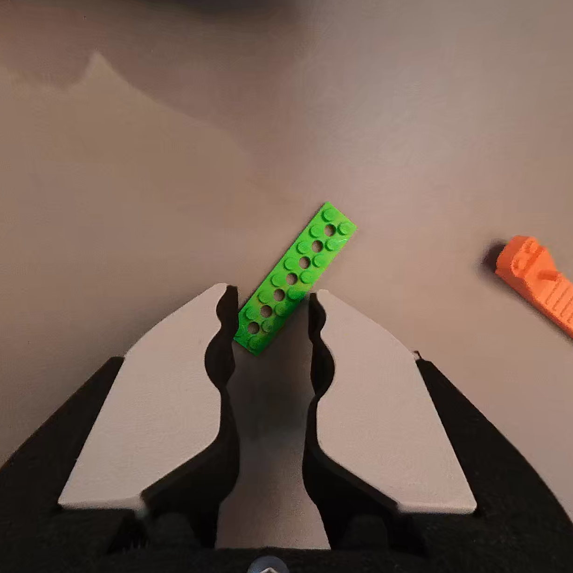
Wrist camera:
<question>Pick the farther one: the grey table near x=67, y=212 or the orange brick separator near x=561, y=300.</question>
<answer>orange brick separator</answer>
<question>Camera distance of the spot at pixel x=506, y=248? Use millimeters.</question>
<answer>156</answer>
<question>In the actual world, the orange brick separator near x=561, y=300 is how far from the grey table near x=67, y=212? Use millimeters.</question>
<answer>196</answer>
